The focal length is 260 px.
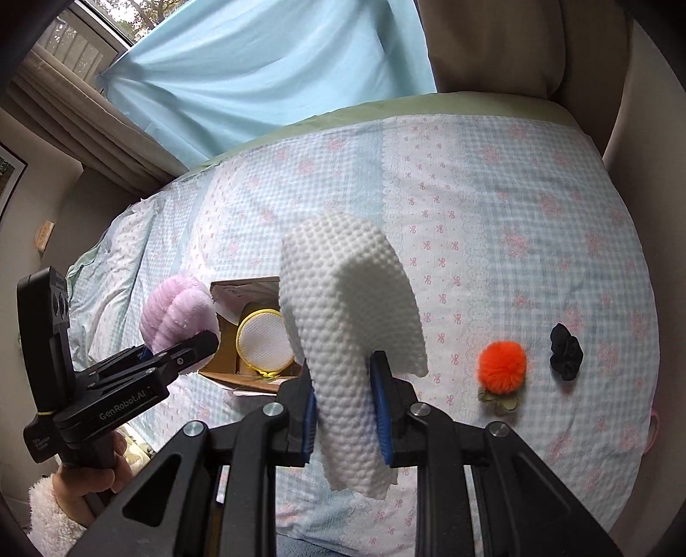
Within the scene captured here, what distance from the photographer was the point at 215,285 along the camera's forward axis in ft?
1.490

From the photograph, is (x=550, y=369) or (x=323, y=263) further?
(x=550, y=369)

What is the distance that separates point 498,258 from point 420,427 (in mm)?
391

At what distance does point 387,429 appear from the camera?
0.239 ft

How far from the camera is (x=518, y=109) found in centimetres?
42.2

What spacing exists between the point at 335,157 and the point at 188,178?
0.681m

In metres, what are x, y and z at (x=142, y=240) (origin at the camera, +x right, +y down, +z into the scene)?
(-0.840, -0.220, 0.850)

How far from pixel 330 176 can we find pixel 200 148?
987 millimetres

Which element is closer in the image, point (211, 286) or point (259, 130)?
point (211, 286)

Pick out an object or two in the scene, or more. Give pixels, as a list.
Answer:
- box (223, 372)
- white dimpled cloth (355, 325)

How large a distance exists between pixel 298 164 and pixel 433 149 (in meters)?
0.334

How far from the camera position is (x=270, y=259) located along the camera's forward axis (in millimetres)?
549

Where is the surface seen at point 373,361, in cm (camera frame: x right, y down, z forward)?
(1.2, 2.9, 10.7)

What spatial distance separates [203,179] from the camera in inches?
31.39

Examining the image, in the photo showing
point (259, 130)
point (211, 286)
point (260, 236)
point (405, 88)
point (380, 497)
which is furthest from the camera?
point (259, 130)

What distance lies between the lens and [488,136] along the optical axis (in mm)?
430

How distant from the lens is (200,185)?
2.598ft

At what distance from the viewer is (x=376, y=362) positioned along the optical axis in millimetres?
105
